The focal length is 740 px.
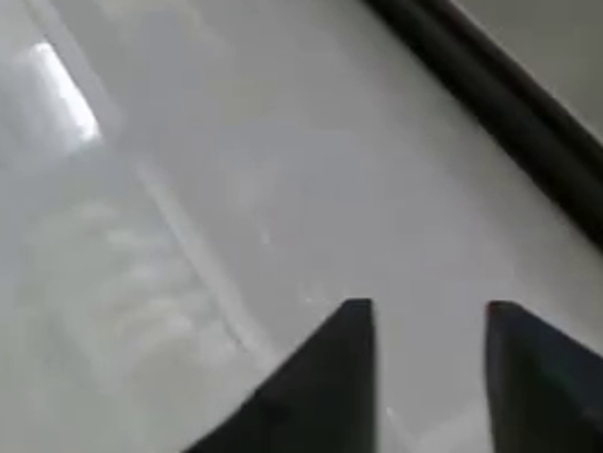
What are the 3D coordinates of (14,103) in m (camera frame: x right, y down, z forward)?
(-0.118, -0.051, 0.313)

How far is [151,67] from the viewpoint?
1.057 ft

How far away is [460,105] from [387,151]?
3.9 centimetres

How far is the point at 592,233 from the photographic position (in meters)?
0.259

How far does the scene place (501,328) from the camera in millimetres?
94

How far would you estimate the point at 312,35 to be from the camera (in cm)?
32.9

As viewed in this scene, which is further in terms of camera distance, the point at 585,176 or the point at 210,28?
the point at 210,28

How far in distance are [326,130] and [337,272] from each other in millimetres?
67

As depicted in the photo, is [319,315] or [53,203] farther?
[53,203]

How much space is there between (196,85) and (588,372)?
25.8 cm

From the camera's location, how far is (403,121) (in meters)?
0.296

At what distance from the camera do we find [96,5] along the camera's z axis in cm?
35.0

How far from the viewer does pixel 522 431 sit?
0.085m

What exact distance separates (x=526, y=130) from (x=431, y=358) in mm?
101

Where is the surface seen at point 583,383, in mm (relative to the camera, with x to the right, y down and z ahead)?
(30, 17, 76)

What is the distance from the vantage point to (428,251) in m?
0.259

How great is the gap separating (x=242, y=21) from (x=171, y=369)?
0.170 metres

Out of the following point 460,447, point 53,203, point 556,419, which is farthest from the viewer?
point 53,203

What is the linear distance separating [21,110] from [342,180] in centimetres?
13.7

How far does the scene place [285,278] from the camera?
0.256 metres

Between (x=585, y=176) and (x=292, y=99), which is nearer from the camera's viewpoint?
(x=585, y=176)

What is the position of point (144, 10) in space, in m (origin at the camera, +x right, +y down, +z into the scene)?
(-0.072, -0.100, 0.346)

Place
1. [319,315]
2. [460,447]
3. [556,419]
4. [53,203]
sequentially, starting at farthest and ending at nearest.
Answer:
[53,203] > [319,315] > [460,447] > [556,419]
